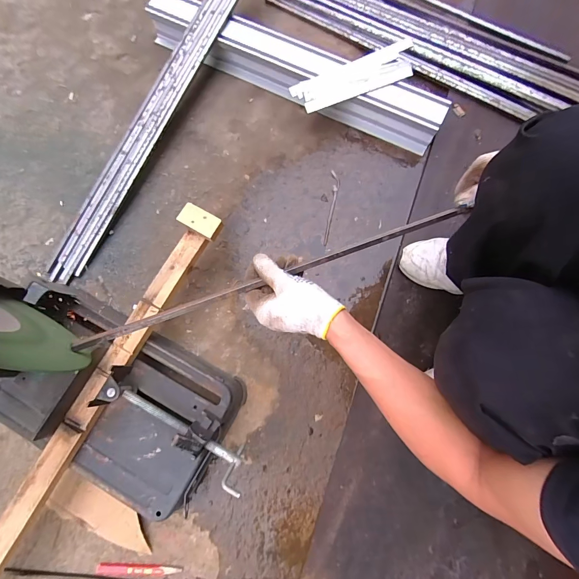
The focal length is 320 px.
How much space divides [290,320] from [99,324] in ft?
1.397

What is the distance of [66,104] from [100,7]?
0.299 metres

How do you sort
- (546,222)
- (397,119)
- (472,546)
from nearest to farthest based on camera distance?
1. (546,222)
2. (472,546)
3. (397,119)

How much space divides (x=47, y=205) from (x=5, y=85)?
1.206 feet

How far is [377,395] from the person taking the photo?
0.396 metres

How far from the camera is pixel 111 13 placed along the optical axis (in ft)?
2.857

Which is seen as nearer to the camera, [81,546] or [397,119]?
[81,546]

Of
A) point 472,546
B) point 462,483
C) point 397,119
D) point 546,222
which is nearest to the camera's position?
point 546,222

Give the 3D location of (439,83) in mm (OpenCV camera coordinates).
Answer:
(361, -497, 782)

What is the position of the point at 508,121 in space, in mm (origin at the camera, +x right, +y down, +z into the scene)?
(507, -388, 751)

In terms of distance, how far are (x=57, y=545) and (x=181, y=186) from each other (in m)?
0.759

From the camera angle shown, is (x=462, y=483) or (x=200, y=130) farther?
(x=200, y=130)

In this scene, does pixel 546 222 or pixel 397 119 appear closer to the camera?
pixel 546 222

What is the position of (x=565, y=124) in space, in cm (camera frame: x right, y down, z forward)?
(20.5, -12.3, 24.2)

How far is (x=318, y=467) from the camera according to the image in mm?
625

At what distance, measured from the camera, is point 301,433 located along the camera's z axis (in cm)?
63.6

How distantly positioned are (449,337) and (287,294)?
197mm

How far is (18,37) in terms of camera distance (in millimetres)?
858

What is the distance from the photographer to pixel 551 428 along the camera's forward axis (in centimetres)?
24.1

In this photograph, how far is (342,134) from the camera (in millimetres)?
793

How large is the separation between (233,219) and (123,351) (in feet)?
1.193

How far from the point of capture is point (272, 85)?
0.801 metres

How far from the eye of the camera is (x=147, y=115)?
747 mm
